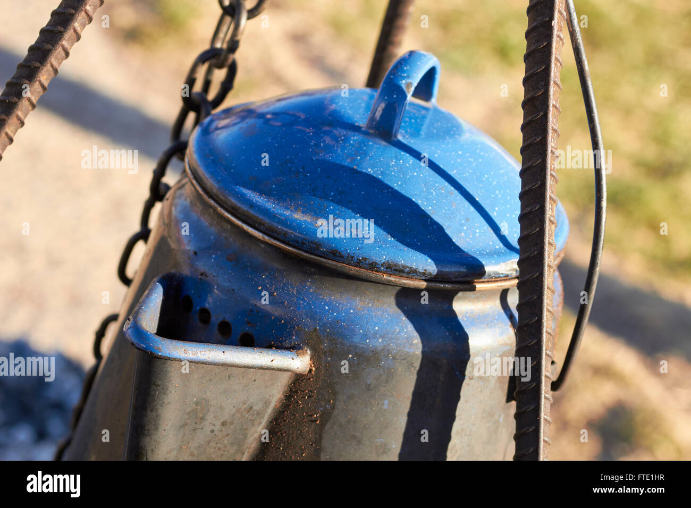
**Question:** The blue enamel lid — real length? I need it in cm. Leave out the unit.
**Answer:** 16.3

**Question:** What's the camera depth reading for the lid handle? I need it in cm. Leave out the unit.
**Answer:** 42.3

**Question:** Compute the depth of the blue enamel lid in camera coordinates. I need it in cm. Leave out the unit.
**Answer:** 41.0

